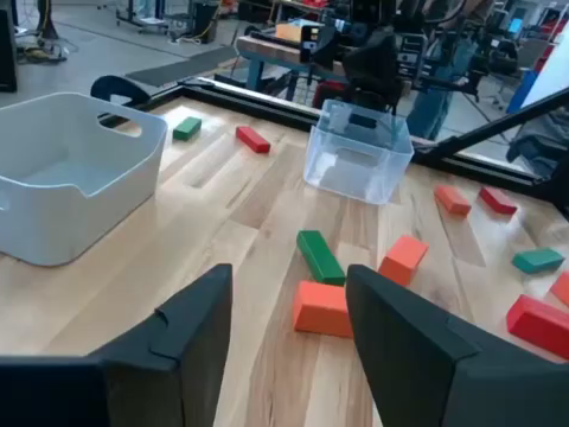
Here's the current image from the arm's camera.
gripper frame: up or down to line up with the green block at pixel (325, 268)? down
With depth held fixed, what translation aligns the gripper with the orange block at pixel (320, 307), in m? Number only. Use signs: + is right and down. 0.036, 0.113
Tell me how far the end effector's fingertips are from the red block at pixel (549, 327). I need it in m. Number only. 0.351
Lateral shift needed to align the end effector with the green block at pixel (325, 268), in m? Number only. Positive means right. 0.050
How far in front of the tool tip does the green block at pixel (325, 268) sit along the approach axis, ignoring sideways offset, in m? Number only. 0.230
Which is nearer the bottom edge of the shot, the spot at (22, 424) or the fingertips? the spot at (22, 424)
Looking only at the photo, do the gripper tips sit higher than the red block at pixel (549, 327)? yes
